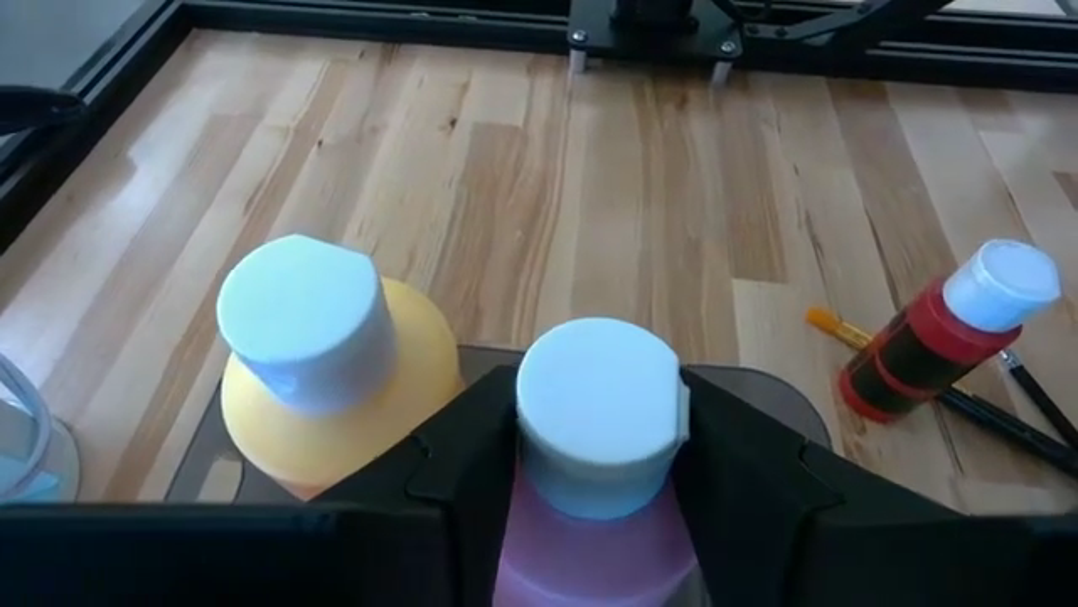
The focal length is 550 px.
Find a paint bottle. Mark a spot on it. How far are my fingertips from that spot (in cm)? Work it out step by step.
Where the fingertips would meet: at (593, 403), depth ≈ 11.0 cm
Paint bottle: at (960, 321), depth ≈ 19.8 cm
Ahead = object depth - fingertip depth = 19.8 - 11.0 = 8.8 cm
Right of the fingertips ≈ 14.4 cm
Down from the fingertips ≈ -1.4 cm
Straight-line distance = √(ahead² + right² + down²) = √(8.8² + 14.4² + (-1.4)²) = 16.9 cm
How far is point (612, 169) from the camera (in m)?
0.350
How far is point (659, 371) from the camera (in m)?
0.094
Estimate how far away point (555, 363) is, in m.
0.095
